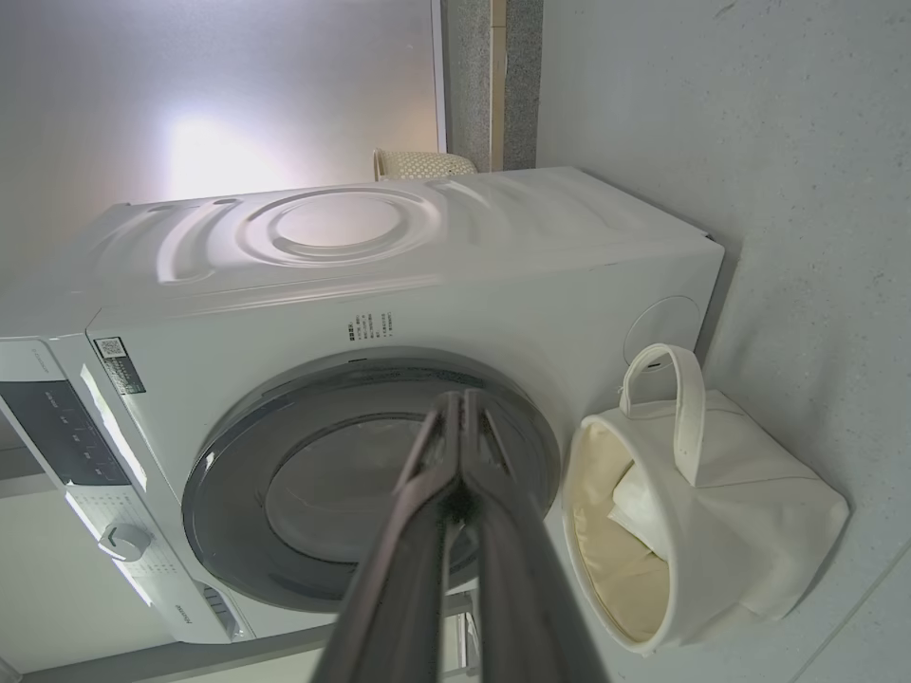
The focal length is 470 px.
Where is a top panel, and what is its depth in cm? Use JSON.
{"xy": [333, 223], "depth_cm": 62.7}
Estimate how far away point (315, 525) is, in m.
0.667
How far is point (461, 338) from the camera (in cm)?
52.4
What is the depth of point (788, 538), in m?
0.465
